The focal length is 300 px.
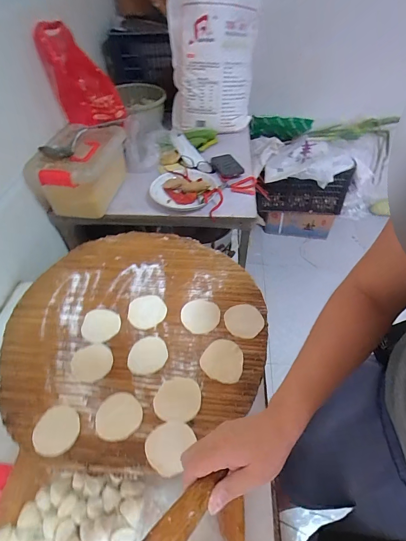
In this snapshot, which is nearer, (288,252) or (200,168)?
(200,168)

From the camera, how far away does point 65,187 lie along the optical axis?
776 mm

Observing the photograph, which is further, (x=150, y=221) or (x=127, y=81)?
(x=127, y=81)

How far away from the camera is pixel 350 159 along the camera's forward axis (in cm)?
150.8

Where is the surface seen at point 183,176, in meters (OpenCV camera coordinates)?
(-0.061, -0.294, 0.955)

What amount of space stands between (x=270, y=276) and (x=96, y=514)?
1.410 m

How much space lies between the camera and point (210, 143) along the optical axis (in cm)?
114.0

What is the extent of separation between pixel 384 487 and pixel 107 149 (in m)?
0.965

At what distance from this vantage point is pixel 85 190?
31.39 inches

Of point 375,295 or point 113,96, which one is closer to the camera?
point 375,295

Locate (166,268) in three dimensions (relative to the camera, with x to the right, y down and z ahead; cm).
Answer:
(-7.6, -0.3, 62.7)

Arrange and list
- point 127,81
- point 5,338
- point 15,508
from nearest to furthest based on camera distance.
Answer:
1. point 15,508
2. point 5,338
3. point 127,81

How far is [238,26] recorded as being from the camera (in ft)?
3.246

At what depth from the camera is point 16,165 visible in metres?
1.078

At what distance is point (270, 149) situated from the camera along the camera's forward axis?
1.566 metres

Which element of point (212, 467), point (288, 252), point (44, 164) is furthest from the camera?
point (288, 252)

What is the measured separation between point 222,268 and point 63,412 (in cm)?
37.3

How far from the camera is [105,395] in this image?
46.6cm

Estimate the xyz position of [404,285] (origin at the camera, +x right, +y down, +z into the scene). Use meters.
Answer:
(0.231, 0.018, 0.349)

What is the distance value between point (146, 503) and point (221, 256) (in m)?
0.441

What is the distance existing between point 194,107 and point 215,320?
0.906m

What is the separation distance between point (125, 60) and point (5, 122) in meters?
0.640

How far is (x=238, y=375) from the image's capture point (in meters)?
0.482
